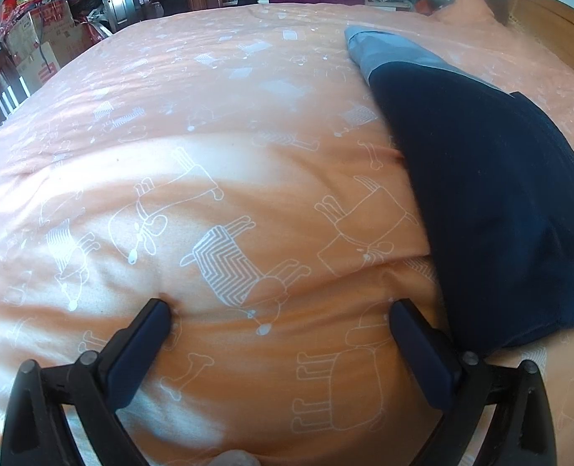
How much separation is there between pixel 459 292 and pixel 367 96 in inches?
7.45

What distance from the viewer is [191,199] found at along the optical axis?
0.114m

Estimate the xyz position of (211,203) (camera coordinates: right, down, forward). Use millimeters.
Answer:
(-34, -13, 112)

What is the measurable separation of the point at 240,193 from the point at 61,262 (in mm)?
106

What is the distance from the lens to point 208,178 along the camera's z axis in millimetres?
120

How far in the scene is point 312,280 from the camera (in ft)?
0.325

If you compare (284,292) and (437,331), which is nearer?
(437,331)

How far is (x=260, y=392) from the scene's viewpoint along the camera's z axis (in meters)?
0.079

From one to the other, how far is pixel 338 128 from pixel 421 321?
13.0 centimetres

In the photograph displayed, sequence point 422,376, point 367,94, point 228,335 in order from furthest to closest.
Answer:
point 367,94, point 228,335, point 422,376

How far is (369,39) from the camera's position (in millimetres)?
213

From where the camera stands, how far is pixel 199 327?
0.296 feet

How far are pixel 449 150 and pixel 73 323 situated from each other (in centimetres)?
20.2

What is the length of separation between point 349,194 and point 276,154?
43 millimetres

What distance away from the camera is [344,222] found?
0.373 feet

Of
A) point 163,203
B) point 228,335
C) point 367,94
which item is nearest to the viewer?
point 228,335

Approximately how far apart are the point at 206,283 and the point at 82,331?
0.067 meters

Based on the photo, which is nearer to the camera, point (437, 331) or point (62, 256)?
point (437, 331)

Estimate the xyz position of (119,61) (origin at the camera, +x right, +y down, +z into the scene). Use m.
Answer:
(-0.312, -0.329, 0.326)

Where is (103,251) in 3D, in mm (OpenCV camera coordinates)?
(-89, 9, 101)

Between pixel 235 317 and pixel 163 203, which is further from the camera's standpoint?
pixel 163 203

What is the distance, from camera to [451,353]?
0.063 meters

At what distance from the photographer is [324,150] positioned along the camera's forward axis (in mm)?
138
